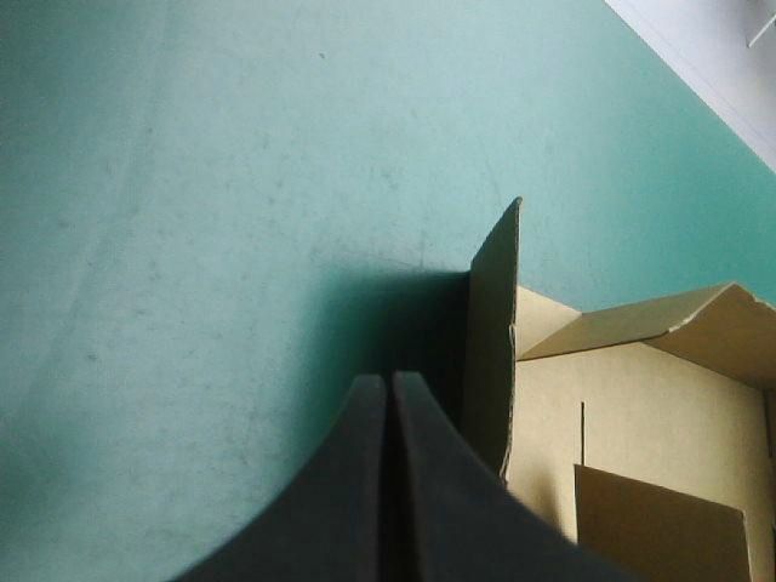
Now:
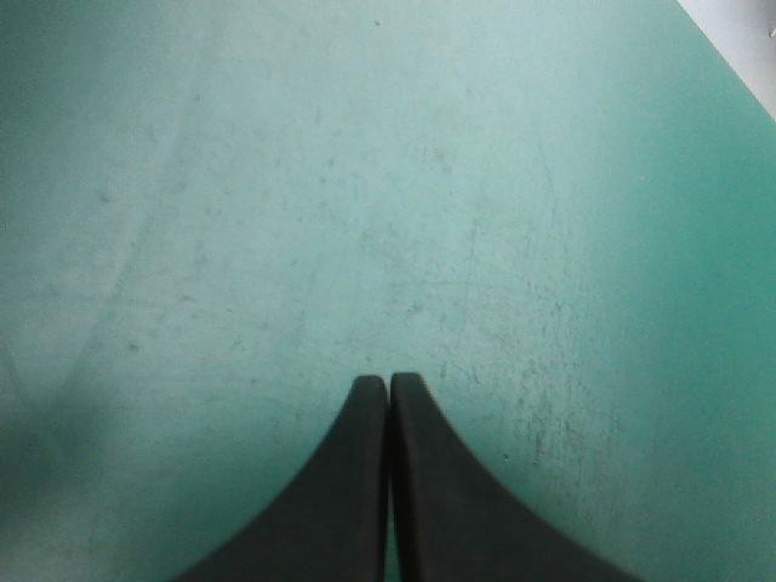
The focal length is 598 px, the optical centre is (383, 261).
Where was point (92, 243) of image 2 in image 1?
[52, 264]
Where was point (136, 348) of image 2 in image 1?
[94, 359]
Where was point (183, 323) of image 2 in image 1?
[139, 334]
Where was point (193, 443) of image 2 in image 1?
[150, 444]
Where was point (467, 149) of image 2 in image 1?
[413, 167]
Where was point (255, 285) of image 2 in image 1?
[207, 298]
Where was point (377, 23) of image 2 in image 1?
[322, 55]
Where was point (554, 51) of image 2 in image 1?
[498, 73]
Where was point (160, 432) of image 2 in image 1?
[118, 434]
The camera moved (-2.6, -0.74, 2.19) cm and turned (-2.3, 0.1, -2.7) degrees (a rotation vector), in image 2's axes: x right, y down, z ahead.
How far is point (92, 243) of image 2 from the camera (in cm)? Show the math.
Same point in image 1: (52, 264)
Lens distortion: small
Without the rotation = (52, 264) rotated by (2.3, -0.1, 2.7) degrees = (51, 224)
Shift in x = 51 - 92 = -41 px
Pixels from centre = 51 - 383 = -332 px
Depth = (focal length * move right - pixels from centre * move ahead) / shift = (598 * (-2.6) - (-332) * 2.19) / (-41) = (-1554.8 - (-727.08)) / (-41) = -827.72 / (-41) = 20.2 cm
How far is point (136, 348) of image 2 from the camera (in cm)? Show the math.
Same point in image 1: (94, 359)
Lens distortion: small
Without the rotation = (94, 359) rotated by (2.3, -0.1, 2.7) degrees = (91, 321)
Shift in x = 91 - 136 = -45 px
Pixels from centre = 91 - 383 = -292 px
Depth = (focal length * move right - pixels from centre * move ahead) / shift = (598 * (-2.6) - (-292) * 2.19) / (-45) = (-1554.8 - (-639.48)) / (-45) = -915.32 / (-45) = 20.3 cm
